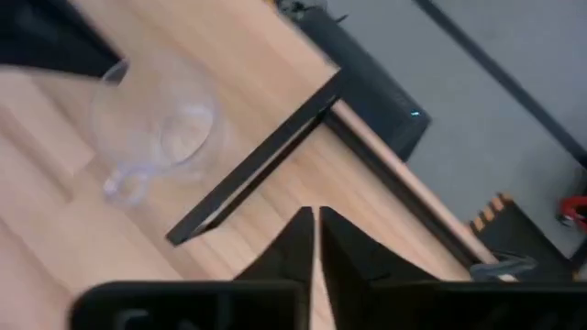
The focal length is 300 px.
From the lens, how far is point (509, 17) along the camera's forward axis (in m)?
1.51

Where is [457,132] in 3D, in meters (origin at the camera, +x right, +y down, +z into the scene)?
(0.790, -0.168, 1.413)

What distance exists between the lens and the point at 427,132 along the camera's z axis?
140.4 cm

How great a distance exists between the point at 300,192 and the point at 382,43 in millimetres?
1278

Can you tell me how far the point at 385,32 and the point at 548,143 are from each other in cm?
96.2

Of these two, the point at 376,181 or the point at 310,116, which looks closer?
the point at 310,116

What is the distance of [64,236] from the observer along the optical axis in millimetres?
373

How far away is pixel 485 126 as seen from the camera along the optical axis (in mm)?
1426

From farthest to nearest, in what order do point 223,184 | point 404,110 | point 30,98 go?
1. point 404,110
2. point 30,98
3. point 223,184

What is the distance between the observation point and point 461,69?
145.4 centimetres

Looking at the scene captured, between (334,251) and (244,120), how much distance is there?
198 millimetres

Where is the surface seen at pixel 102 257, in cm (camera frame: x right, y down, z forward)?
(-24.1, 11.4, 37.4)

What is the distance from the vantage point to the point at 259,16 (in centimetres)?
27.6

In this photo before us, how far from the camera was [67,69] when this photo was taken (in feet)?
0.60

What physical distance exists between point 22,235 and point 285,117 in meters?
0.37

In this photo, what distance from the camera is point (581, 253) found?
53.97 inches
